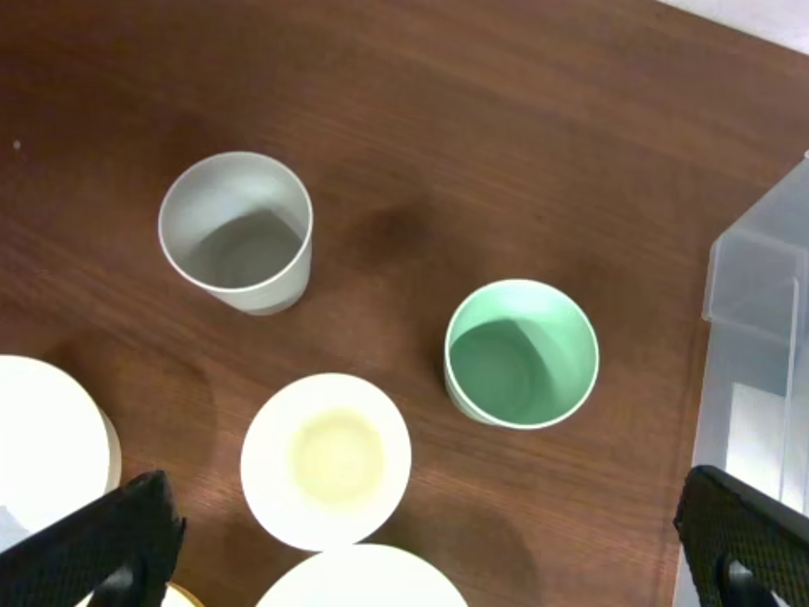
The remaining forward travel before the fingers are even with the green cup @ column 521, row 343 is 0.232m.
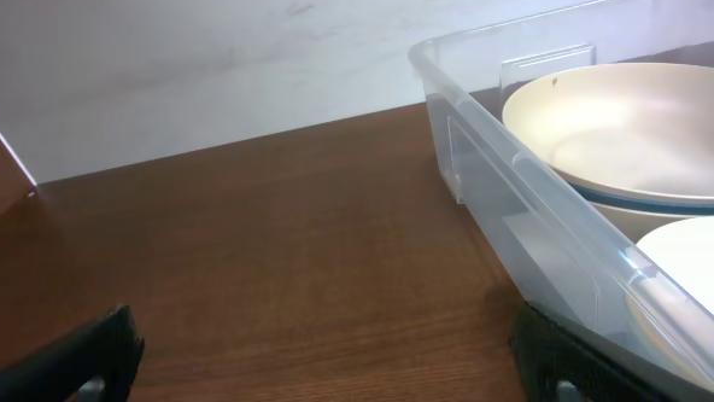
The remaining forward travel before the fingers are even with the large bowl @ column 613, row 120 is 0.290m.
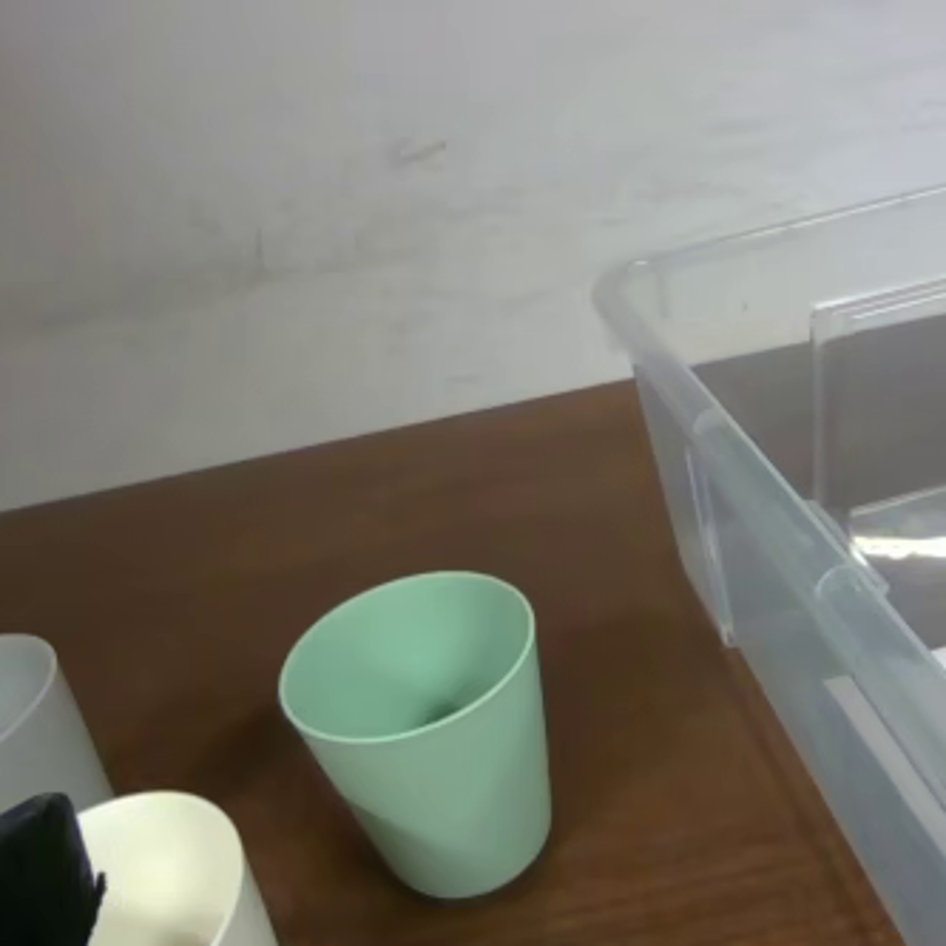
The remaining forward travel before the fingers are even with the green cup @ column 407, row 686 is 0.190m.
